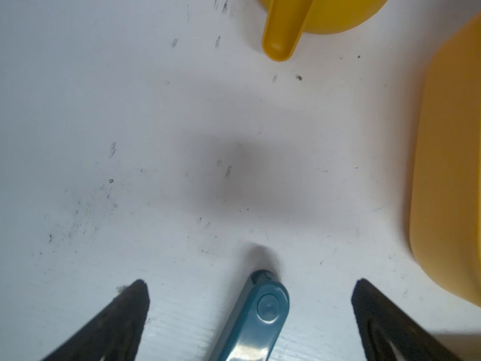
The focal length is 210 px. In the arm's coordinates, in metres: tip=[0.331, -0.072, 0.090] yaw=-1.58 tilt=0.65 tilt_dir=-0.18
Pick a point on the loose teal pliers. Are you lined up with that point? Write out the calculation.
Loose teal pliers: pixel (262, 310)
Spot straight below the gripper: (237, 254)
Offset right in the picture ≈ 0.015 m
Offset up in the picture ≈ -0.030 m
Picture right, in the arm's axes = (cos(yaw), sin(yaw)) = (cos(-1.58), sin(-1.58)) = (-0.009, -1.000)
Picture up, in the arm's axes = (-sin(yaw), cos(yaw)) = (1.000, -0.009)
Move = offset right × picture right + offset up × picture up = 0.015 × (-0.009, -1.000) + (-0.030) × (1.000, -0.009) = (-0.030, -0.015) m
Target = tip + move = (0.331, -0.072) + (-0.030, -0.015) = (0.301, -0.087) m
Distance to move = √((-0.030)² + (-0.015)²) = 0.034 m
Lined up (within 0.02 m)? 0.034 ≥ 0.02, so no
